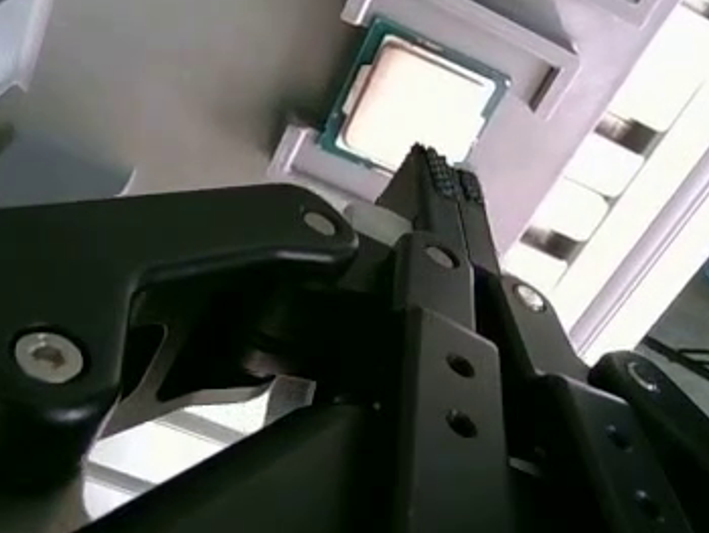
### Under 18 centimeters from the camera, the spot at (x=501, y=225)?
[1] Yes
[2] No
[2] No

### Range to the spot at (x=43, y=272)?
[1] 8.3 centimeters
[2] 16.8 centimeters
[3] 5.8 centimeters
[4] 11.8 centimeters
[1] 8.3 centimeters

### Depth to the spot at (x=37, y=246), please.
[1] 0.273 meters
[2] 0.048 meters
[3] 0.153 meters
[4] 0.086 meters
[4] 0.086 meters

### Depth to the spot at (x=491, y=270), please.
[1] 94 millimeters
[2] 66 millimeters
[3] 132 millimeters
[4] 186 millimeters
[3] 132 millimeters

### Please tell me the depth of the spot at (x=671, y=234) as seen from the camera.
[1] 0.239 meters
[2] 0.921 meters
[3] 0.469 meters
[1] 0.239 meters

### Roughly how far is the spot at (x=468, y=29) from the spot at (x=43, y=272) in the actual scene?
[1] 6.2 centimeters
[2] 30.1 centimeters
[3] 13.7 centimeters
[3] 13.7 centimeters

